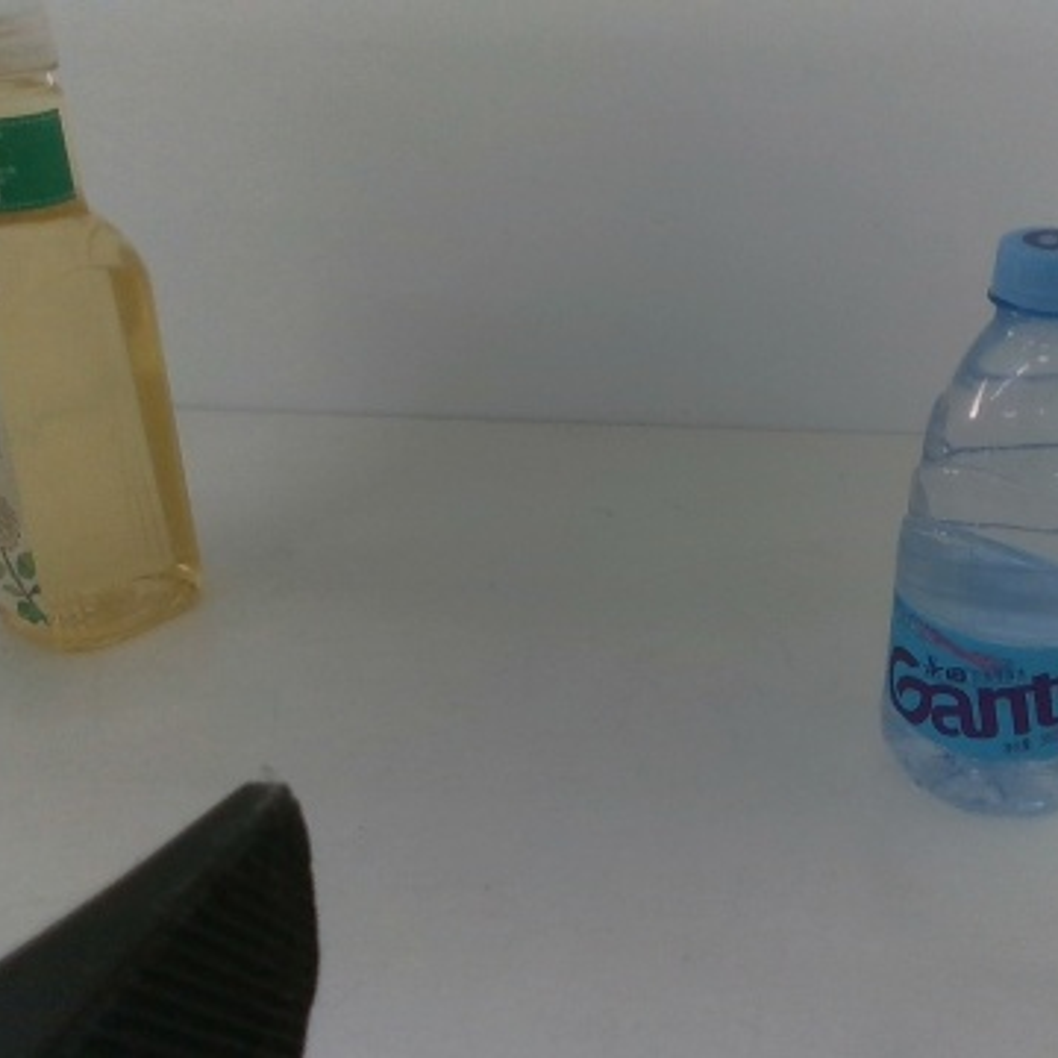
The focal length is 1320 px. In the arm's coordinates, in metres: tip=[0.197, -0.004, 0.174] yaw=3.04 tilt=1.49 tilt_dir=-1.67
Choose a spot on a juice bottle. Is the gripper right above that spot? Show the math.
Juice bottle: pixel (27, 371)
Going straight down, the gripper lands: below the image
Gap right in the image ≈ -0.196 m
Gap up in the image ≈ 0.292 m
Image right, in the arm's axes = (cos(yaw), sin(yaw)) = (cos(3.04), sin(3.04)) = (-0.995, 0.101)
Image up, in the arm's axes = (-sin(yaw), cos(yaw)) = (-0.101, -0.995)
Move = gap right × image right + gap up × image up = -0.196 × (-0.995, 0.101) + 0.292 × (-0.101, -0.995) = (0.166, -0.310) m
Goal = tip + move = (0.197, -0.004) + (0.166, -0.310) = (0.363, -0.314) m
Distance to move = √(0.166² + (-0.310)²) = 0.352 m
Lined up (within 0.02 m)? 0.352 ≥ 0.02, so no
